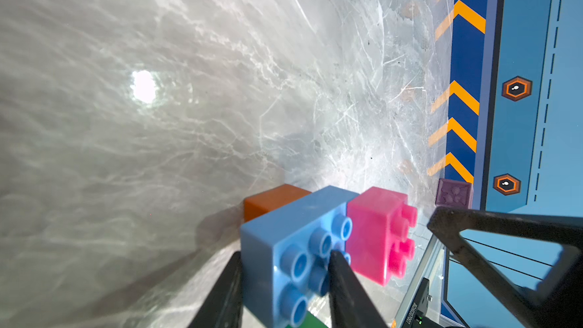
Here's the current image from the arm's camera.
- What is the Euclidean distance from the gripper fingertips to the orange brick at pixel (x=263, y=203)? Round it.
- 3 cm
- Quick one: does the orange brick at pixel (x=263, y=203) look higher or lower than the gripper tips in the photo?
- higher
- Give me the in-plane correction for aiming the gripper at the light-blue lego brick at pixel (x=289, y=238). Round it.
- 0 cm right; 2 cm up
